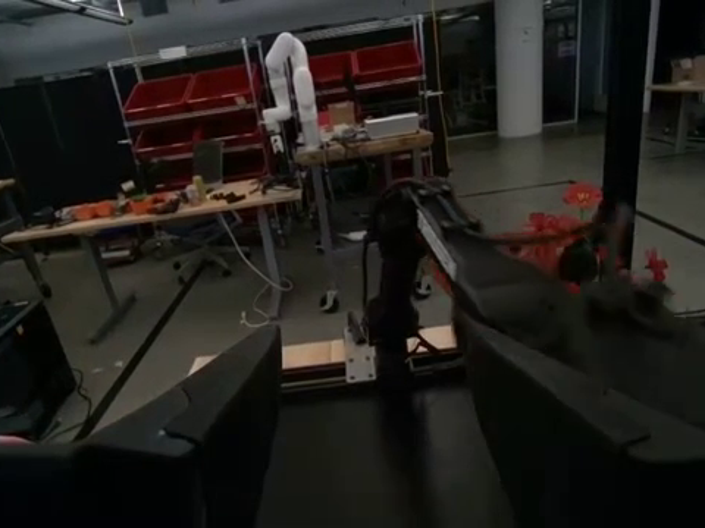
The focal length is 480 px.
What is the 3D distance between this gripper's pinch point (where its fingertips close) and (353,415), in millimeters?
702

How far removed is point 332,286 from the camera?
3291 mm

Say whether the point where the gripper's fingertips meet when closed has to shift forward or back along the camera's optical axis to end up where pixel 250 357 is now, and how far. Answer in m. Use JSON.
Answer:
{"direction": "back", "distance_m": 0.023}

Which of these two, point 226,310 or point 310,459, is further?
point 226,310

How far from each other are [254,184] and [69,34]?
275.0cm

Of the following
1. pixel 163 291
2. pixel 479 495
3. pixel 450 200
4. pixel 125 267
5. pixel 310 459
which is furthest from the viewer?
pixel 125 267

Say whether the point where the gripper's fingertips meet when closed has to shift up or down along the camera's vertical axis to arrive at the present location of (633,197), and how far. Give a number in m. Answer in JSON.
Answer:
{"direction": "up", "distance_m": 0.118}

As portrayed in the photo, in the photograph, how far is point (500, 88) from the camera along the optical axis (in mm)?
5924

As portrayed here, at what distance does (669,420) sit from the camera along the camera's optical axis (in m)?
0.07

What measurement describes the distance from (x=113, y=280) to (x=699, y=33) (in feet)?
23.10

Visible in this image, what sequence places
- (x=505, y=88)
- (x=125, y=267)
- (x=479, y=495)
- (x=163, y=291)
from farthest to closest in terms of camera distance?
(x=505, y=88) > (x=125, y=267) > (x=163, y=291) > (x=479, y=495)

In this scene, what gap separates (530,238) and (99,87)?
407.6 cm

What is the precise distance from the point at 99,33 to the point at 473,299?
526.5 cm

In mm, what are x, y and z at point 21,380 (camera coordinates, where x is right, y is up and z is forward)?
(-1591, -561, 2203)

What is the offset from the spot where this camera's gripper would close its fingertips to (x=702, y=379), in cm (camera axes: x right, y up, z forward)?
(15.9, -3.4, 11.7)

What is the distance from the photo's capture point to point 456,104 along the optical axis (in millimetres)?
5965

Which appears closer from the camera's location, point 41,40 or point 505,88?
point 41,40

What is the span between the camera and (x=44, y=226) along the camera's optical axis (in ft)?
9.95

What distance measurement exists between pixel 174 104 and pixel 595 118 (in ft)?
17.77

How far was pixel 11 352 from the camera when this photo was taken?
2157 millimetres

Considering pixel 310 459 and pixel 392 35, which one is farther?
pixel 392 35

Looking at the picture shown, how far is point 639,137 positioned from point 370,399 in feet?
1.85

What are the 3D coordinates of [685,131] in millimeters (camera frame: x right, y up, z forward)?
(3942, 1576, 5735)

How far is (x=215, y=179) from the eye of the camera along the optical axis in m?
3.50

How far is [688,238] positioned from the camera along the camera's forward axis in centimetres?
347.0

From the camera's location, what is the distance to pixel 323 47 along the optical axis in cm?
482.4

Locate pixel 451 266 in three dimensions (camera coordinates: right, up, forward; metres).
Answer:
(0.083, -0.002, 0.405)
